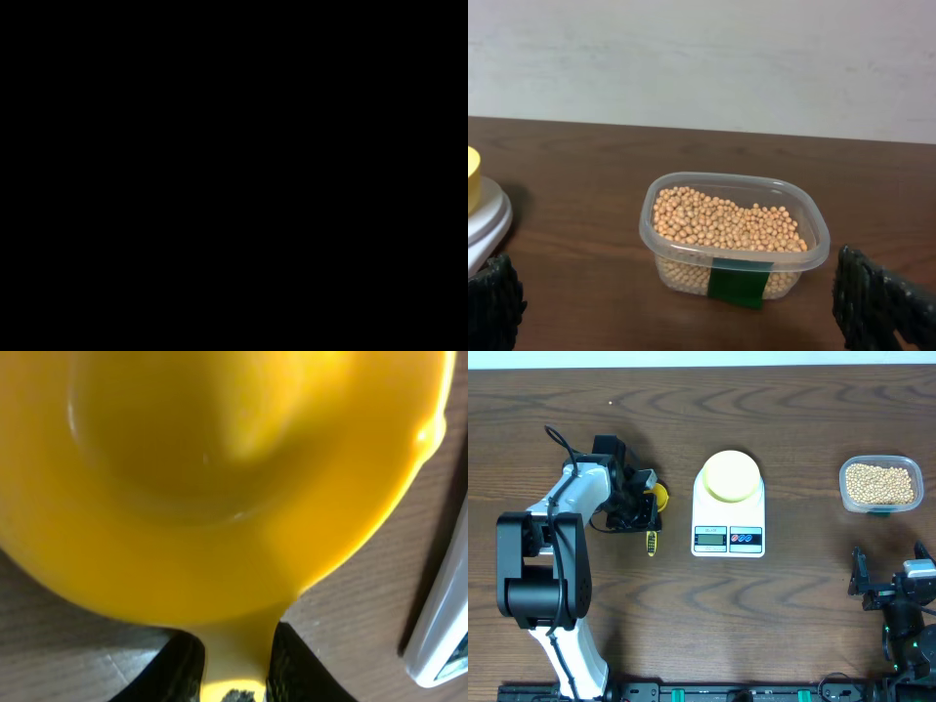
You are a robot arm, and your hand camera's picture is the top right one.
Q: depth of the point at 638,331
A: Around 25.5 centimeters.
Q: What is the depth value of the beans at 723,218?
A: Around 30.9 centimeters.
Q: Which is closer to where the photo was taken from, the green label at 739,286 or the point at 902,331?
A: The point at 902,331.
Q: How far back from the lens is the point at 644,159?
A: Around 49.8 centimeters.
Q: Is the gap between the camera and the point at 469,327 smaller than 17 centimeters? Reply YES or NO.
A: YES.
